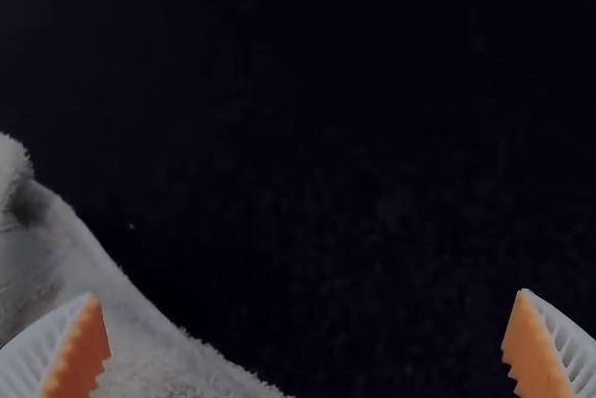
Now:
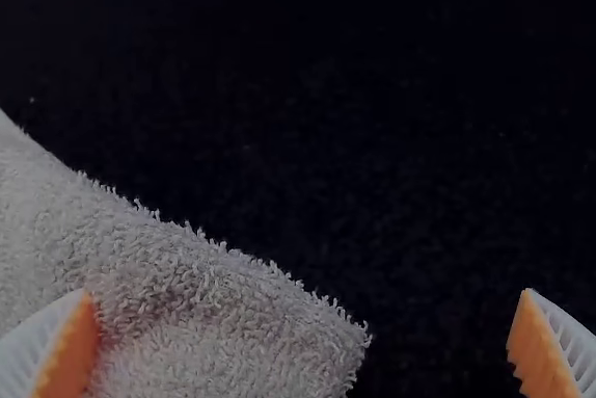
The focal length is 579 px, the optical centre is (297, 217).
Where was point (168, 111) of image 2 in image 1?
[266, 246]
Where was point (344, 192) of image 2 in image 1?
[423, 320]
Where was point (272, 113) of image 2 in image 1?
[359, 249]
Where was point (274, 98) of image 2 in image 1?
[359, 233]
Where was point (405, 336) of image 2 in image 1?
out of view
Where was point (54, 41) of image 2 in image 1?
[142, 163]
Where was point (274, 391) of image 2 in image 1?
out of view
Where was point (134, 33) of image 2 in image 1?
[221, 161]
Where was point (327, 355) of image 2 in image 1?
out of view
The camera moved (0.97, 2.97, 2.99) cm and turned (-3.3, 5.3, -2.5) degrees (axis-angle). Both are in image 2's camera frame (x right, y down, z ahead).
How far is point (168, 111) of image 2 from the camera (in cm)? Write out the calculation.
In image 1: (266, 246)
Lens distortion: small
Without the rotation = (266, 246) rotated by (3.3, -5.3, 2.5) degrees = (211, 210)
Shift in y = 210 − 111 = 99 px
Pixels from centre = 210 − 217 = -7 px
Depth = (focal length × move down − pixels from centre × move ahead) / shift = (579 × 2.97 − (-7) × 2.99) / 99 = (1719.63 − (-20.93)) / 99 = 1740.56 / 99 = 17.6 cm
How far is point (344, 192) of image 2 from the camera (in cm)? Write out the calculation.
In image 1: (423, 320)
Lens distortion: small
Without the rotation = (423, 320) rotated by (3.3, -5.3, 2.5) degrees = (363, 289)
Shift in y = 289 − 192 = 97 px
Pixels from centre = 289 − 217 = 72 px
Depth = (focal length × move down − pixels from centre × move ahead) / shift = (579 × 2.97 − 72 × 2.99) / 97 = (1719.63 − 215.28) / 97 = 1504.35 / 97 = 15.5 cm
